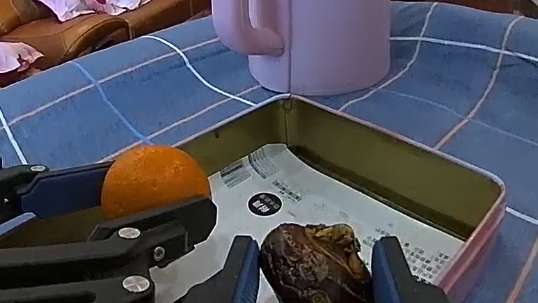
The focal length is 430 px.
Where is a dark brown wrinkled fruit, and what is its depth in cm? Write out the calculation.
Location: (316, 287)
Edge pixels: (275, 294), (365, 264)
Apparent span = sqrt((365 - 275)^2 + (294 - 264)^2) = 95 px
Physical span: about 2.6 cm
Depth = focal length * physical span / apparent span = 430 * 2.6 / 95 = 11.8 cm
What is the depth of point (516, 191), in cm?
24.6
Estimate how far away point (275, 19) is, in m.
0.339
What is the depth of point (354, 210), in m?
0.238
